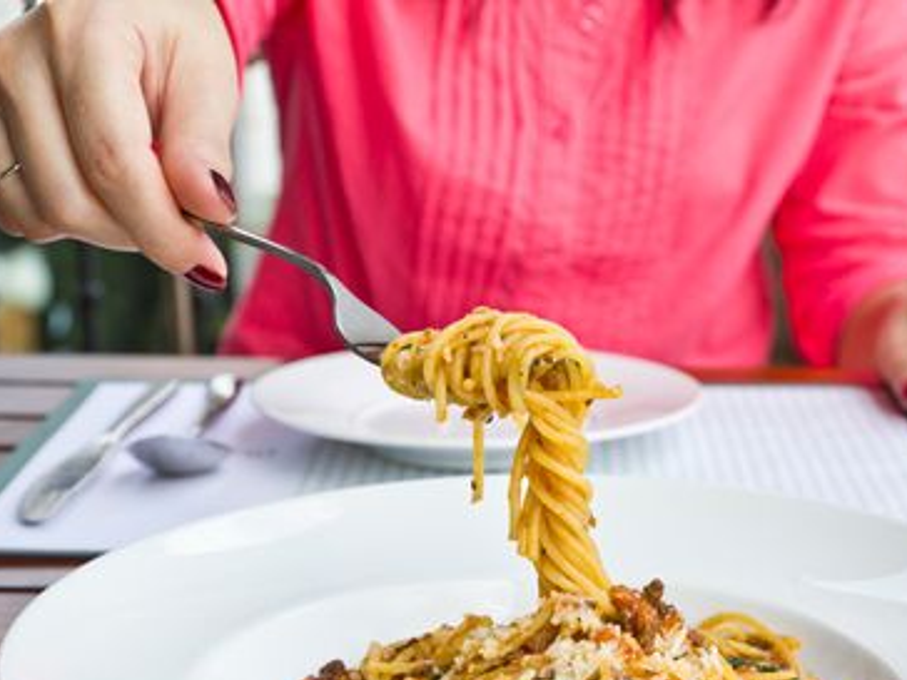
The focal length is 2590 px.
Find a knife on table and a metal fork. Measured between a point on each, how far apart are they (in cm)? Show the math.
Knife on table: pixel (88, 459), depth ~ 106.6 cm
Metal fork: pixel (342, 297), depth ~ 93.0 cm
Gap in the image plane ~ 13.0 cm
Depth gap = 106.6 - 93.0 = 13.6 cm
Distance = sqrt(gap in the image plane**2 + depth gap**2) = sqrt(13.0**2 + 13.6**2) = 18.8 cm
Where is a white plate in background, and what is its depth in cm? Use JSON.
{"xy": [452, 442], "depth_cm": 105.2}
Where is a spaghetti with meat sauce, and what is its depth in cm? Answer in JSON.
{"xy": [554, 673], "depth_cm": 80.4}
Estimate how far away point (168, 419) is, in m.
1.139
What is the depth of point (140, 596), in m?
0.871
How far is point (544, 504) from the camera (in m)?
0.862
